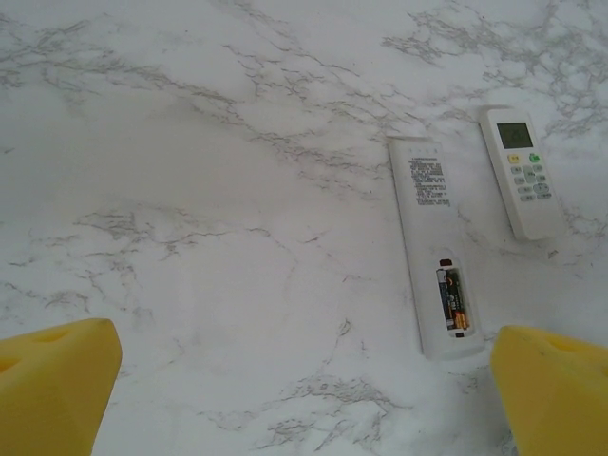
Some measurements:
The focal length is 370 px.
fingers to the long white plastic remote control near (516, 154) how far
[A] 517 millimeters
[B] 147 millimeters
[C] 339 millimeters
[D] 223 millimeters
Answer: [C] 339 millimeters
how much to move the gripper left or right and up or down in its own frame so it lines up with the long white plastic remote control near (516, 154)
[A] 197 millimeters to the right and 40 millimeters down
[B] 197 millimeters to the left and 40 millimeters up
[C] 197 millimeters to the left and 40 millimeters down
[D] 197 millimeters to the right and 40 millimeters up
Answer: [A] 197 millimeters to the right and 40 millimeters down
